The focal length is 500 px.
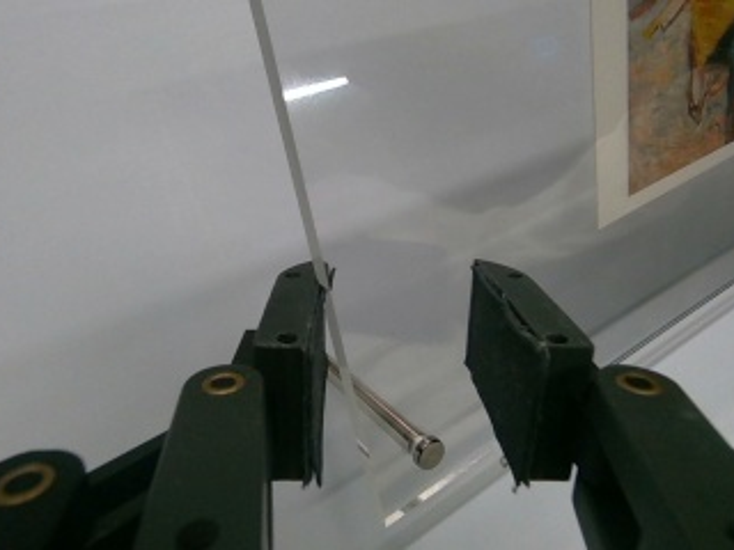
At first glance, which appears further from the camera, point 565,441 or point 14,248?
point 14,248

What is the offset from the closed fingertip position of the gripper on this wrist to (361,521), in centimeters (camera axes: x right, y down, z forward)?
(-0.7, 6.0, 2.3)

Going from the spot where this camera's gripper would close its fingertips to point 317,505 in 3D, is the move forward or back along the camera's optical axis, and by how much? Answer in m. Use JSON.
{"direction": "forward", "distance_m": 0.024}

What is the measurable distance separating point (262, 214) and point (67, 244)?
0.241 ft

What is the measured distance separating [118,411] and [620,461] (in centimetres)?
13.5

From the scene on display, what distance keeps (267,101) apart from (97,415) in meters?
0.170

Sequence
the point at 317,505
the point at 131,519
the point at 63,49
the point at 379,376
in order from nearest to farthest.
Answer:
the point at 131,519 → the point at 317,505 → the point at 379,376 → the point at 63,49

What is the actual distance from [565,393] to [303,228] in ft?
0.465

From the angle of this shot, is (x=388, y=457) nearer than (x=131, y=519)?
No

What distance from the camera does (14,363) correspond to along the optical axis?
0.489ft

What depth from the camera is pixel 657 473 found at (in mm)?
56

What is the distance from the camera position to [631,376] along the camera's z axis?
74mm

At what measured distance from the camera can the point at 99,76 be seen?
0.796 ft

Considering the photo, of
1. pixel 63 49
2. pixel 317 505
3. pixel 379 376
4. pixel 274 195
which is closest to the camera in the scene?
pixel 317 505

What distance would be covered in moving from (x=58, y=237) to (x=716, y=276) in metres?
0.277

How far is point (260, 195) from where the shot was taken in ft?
0.686

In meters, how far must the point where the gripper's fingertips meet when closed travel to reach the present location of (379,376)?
0.065

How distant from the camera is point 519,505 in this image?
146 millimetres

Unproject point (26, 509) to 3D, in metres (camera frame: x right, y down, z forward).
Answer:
(-0.037, 0.025, 0.052)

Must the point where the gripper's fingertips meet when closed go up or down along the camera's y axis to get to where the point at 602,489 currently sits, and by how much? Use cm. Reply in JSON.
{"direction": "down", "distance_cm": 2.2}

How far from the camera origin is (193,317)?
16.9 cm

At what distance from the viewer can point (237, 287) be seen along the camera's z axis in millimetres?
179

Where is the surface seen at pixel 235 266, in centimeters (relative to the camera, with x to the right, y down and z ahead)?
(-5.0, -0.3, 18.4)

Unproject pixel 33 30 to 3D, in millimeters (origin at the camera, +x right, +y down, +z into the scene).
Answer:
(-180, -132, 259)

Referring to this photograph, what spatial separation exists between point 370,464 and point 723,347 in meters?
0.151

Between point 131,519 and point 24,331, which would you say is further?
point 24,331

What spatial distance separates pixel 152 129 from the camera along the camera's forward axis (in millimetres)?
225
